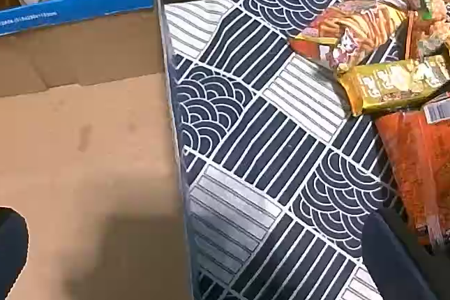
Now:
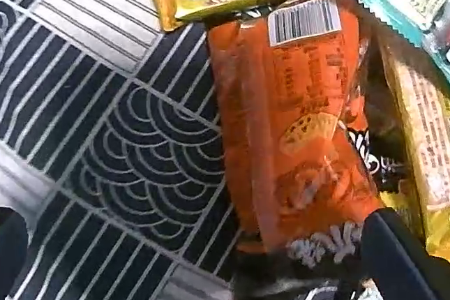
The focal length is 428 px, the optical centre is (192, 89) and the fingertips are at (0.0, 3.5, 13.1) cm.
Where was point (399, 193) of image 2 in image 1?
out of view
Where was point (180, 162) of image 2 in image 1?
[360, 201]
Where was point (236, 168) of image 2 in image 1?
[407, 194]
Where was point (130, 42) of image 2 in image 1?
[326, 123]
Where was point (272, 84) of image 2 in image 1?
[430, 144]
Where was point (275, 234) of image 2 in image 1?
[439, 226]
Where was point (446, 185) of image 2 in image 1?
out of view
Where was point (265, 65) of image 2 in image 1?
[425, 134]
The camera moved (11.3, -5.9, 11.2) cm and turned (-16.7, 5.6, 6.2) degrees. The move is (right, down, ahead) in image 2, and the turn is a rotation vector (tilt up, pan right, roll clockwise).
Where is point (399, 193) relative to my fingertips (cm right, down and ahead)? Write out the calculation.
Same point in image 1: out of view, so can't triangulate
Depth ≈ 19.9 cm
Right of the camera ≈ 10.8 cm
Down from the camera ≈ 5.4 cm
From the fingertips = (right, down, depth) - fingertips = (10.8, 5.4, 19.9) - (0.0, 3.5, 13.1) = (10.8, 1.9, 6.8) cm
Between the fingers? no
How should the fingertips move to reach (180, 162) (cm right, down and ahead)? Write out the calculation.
Same point in image 1: (360, 201)
Lens distortion: too large to triangulate
Depth ≈ 22.7 cm
Right of the camera = (x - centre x) × depth / focal length = (180 - 192) × 22.7 / 428 = -0.6 cm
Down from the camera = (y - centre y) × depth / focal length = (162 - 89) × 22.7 / 428 = 3.9 cm
From the fingertips = (right, down, depth) - fingertips = (-0.6, 3.9, 22.7) - (0.0, 3.5, 13.1) = (-0.6, 0.4, 9.6) cm
Between the fingers? no
